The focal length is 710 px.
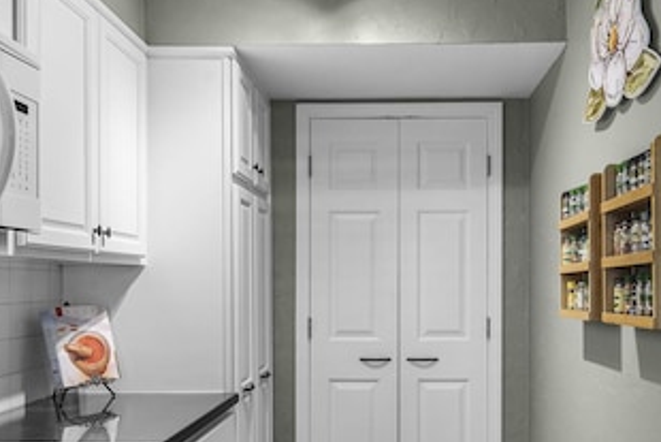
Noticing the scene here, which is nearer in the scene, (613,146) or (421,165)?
(613,146)

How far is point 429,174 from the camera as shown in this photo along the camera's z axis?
340 centimetres

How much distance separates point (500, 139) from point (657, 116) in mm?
1722

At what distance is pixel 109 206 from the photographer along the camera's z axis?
2424mm

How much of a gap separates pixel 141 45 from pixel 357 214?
121 cm

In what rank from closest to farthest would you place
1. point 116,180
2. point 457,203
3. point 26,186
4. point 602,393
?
point 26,186 → point 602,393 → point 116,180 → point 457,203

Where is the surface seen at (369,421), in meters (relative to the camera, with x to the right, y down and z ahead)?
(0.19, 0.97, 3.33)

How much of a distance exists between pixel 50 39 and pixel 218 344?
1.15 metres

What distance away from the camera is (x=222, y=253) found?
2.70 metres

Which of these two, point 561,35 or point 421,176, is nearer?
point 561,35

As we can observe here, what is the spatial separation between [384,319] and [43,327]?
154cm

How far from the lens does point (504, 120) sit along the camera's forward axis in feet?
11.2

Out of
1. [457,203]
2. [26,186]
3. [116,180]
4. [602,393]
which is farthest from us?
[457,203]

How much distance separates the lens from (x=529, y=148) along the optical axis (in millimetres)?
3370

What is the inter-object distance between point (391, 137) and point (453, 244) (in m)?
0.59

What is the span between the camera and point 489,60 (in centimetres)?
289

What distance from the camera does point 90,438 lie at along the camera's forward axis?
73.9 inches

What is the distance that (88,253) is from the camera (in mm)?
2252

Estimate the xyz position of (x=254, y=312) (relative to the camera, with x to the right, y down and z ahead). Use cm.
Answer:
(-32, 40, 303)

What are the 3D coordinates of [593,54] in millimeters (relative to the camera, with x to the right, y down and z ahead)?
(811, -504, 2176)

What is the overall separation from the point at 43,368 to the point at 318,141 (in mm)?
1595

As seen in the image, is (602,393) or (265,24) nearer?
(602,393)

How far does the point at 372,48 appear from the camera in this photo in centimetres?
278
